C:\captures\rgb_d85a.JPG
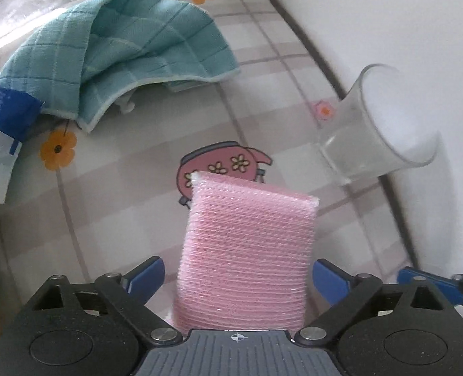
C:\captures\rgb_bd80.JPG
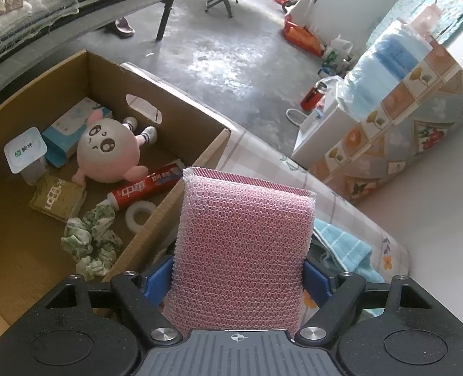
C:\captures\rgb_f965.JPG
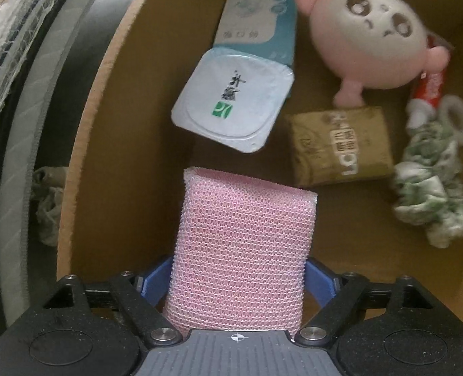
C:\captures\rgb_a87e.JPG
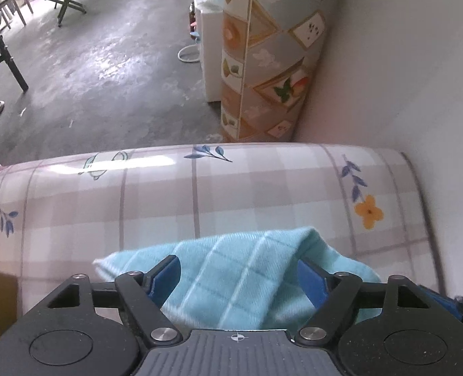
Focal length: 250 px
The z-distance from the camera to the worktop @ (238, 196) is 8.9 in.
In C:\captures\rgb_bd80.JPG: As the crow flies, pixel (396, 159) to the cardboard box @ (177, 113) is 22.2 in.
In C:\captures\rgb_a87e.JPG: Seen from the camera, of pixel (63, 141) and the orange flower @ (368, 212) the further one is pixel (63, 141).
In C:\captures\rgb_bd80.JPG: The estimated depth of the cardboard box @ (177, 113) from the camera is 12.7 in.
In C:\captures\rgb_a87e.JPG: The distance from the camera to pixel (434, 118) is 8.3 in.
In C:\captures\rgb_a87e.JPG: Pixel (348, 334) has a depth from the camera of 2.1 in.
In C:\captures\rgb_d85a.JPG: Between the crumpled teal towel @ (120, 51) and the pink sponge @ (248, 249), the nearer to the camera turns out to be the pink sponge.
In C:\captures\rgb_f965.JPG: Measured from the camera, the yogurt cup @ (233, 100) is 5.6 in away.
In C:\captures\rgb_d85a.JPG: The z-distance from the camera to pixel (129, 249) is 6.0 in.
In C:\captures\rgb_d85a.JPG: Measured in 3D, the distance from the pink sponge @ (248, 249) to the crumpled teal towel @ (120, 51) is 6.4 in.
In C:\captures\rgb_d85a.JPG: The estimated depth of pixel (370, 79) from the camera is 5.4 in.
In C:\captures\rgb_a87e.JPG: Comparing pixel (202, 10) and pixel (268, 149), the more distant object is pixel (202, 10).
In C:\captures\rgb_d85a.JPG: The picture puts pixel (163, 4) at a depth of 6.2 in.
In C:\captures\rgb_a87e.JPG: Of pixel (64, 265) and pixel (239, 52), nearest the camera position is pixel (64, 265).
